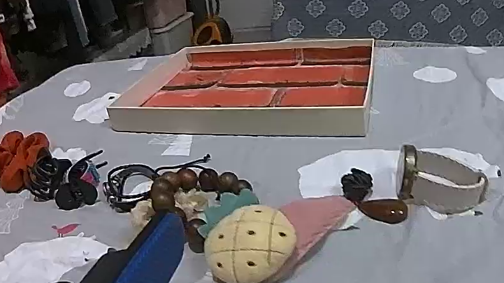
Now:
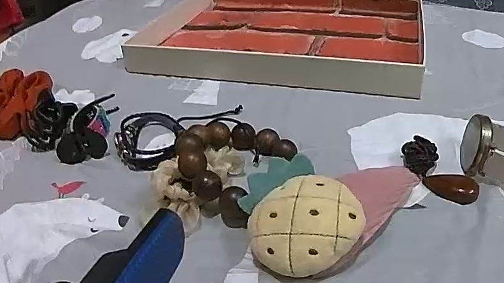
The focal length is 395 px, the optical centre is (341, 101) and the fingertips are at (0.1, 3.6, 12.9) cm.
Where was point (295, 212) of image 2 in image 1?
[237, 233]
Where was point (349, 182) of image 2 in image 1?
[287, 209]
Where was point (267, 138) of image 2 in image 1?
[227, 180]
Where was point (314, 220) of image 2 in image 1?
[251, 239]
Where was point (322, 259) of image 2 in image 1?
[259, 269]
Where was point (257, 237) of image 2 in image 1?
[210, 255]
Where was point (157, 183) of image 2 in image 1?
[135, 219]
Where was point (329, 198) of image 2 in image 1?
[264, 221]
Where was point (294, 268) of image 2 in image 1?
[238, 278]
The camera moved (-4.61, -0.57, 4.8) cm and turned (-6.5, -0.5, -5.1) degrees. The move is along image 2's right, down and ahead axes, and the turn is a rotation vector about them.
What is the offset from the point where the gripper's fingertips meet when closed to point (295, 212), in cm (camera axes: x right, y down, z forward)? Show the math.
In image 1: (237, 233)
Lens distortion: too large to triangulate
Depth by eye ≈ 19.1 cm
Right of the camera ≈ -2.3 cm
Down from the camera ≈ 5.6 cm
Offset = (right, down, depth) - fingertips = (-2.3, 5.6, 19.1) - (0.1, 3.6, 12.9) = (-2.4, 2.0, 6.2) cm
Between the fingers? no
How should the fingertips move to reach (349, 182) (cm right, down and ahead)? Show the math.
In image 1: (287, 209)
Lens distortion: small
Corrected for the turn = (287, 209) rotated by (6.5, 0.5, 5.1) degrees = (285, 157)
Shift in x = 285 - 349 = -64 px
Pixels from centre = 285 - 341 = -56 px
Depth = (focal length · move right - pixels from centre · move ahead) / shift = (395 · (-4.61) - (-56) · 4.8) / (-64) = (-1820.95 - (-268.8)) / (-64) = -1552.15 / (-64) = 24.3 cm
Right of the camera = (x - centre x) · depth / focal length = (349 - 341) · 24.3 / 395 = 0.5 cm
Down from the camera = (y - centre y) · depth / focal length = (182 - 101) · 24.3 / 395 = 5.0 cm
Offset = (right, down, depth) - fingertips = (0.5, 5.0, 24.3) - (0.1, 3.6, 12.9) = (0.4, 1.4, 11.4) cm
Between the fingers? no
